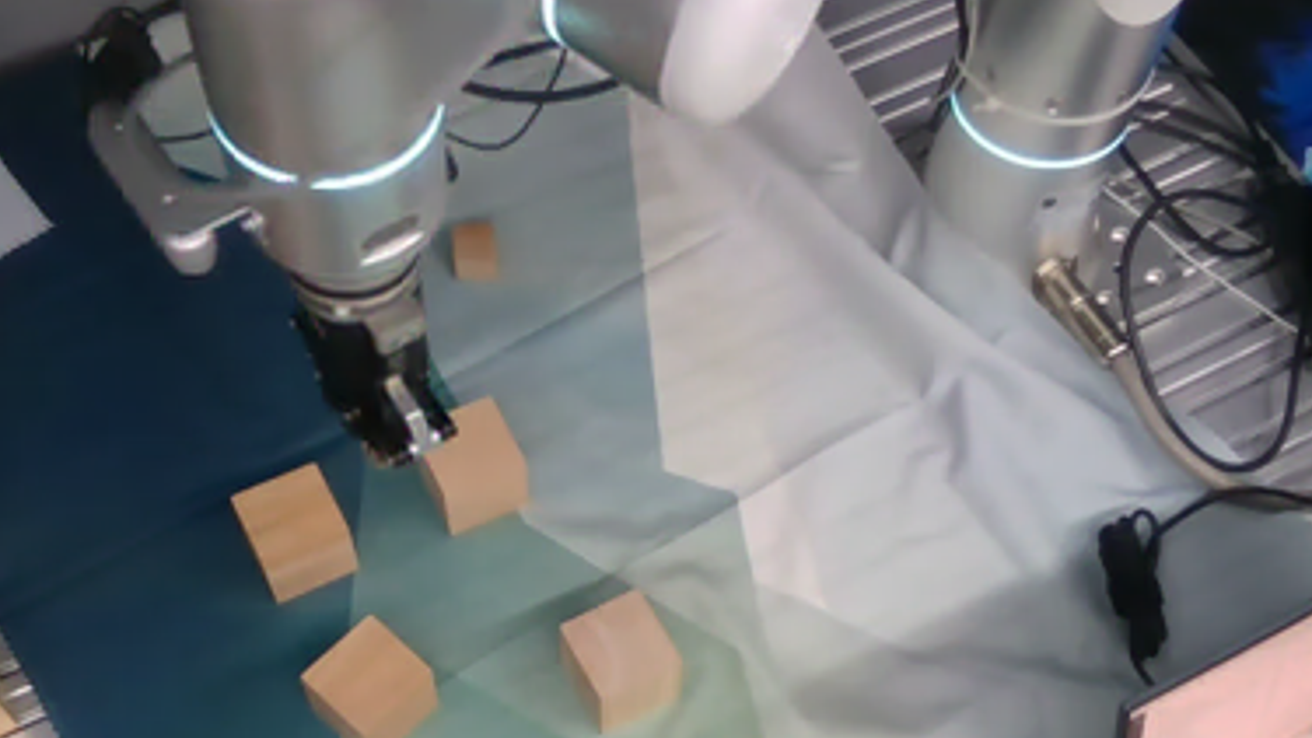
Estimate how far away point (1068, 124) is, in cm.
104.6
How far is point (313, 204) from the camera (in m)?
0.695
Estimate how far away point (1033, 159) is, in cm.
107.6
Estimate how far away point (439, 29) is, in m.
0.636
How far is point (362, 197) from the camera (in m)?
0.692
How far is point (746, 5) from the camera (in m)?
0.618
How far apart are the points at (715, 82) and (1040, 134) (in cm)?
48.7
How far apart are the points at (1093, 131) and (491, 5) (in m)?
0.552
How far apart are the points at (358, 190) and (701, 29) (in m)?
0.164
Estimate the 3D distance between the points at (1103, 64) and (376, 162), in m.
0.536
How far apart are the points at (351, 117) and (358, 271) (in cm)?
10.5
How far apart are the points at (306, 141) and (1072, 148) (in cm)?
60.4
